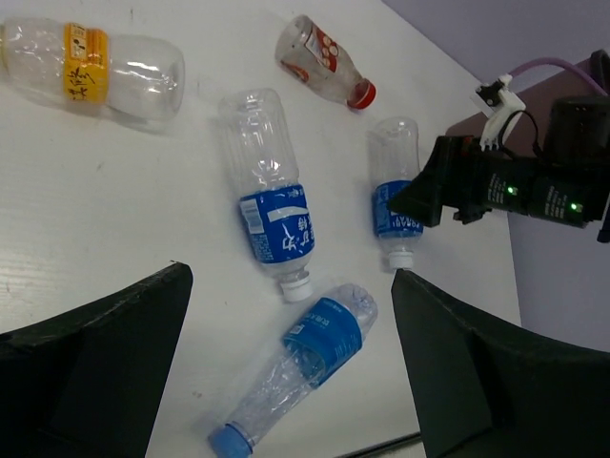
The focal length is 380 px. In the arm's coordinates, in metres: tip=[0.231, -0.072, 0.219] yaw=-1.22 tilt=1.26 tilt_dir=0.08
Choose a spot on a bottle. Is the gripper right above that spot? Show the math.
Bottle: at (329, 334)
Going straight down, the gripper lands at: (131, 305)
Gap right in the image ≈ 0.176 m
Gap up in the image ≈ -0.021 m
Image right, in the arm's axes = (cos(yaw), sin(yaw)) = (cos(-1.22), sin(-1.22)) = (0.344, -0.939)
Image up, in the arm's axes = (-sin(yaw), cos(yaw)) = (0.939, 0.344)
Move = gap right * image right + gap up * image up = 0.176 * (0.344, -0.939) + (-0.021) * (0.939, 0.344) = (0.041, -0.172) m
Target = tip + move = (0.231, -0.072) + (0.041, -0.172) = (0.272, -0.244) m
Distance to move = sqrt(0.041^2 + (-0.172)^2) = 0.177 m
Lined up (within 0.02 m)? 0.177 >= 0.02, so no
